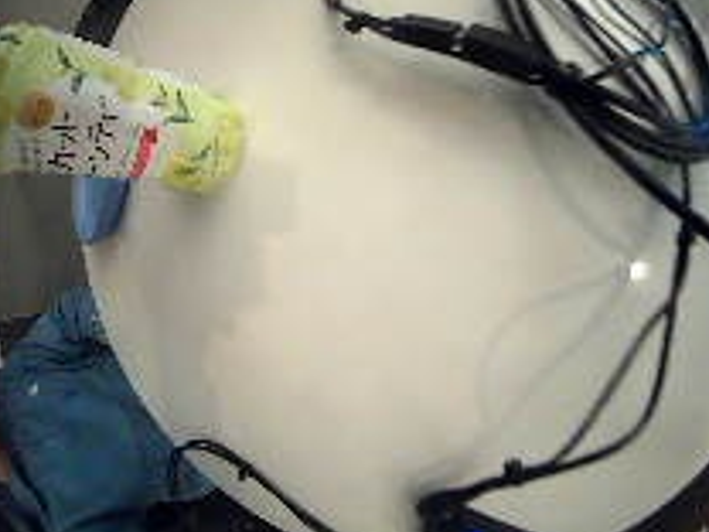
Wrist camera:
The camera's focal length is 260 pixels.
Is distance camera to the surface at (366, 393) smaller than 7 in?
yes
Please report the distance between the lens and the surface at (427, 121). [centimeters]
The depth is 10.9 cm.
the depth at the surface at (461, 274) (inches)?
Roughly 4.4 in from the viewpoint.
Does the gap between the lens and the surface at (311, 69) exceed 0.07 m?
yes
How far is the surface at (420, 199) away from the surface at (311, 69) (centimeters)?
Close to 10.4 cm.
